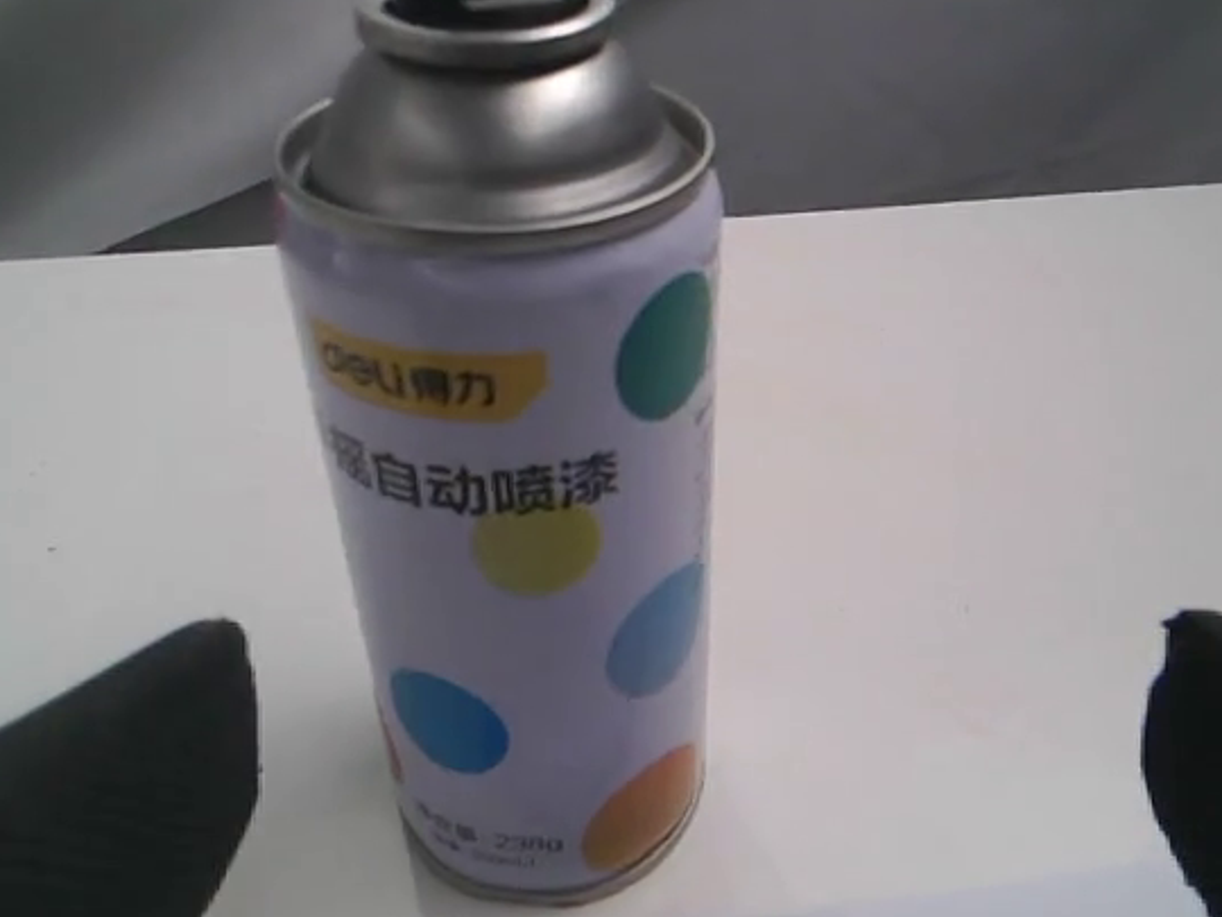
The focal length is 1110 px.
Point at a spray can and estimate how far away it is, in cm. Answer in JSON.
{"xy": [501, 241], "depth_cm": 12.6}
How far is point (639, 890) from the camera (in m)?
0.203
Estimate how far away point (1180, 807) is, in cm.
10.1
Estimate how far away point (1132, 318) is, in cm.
37.5
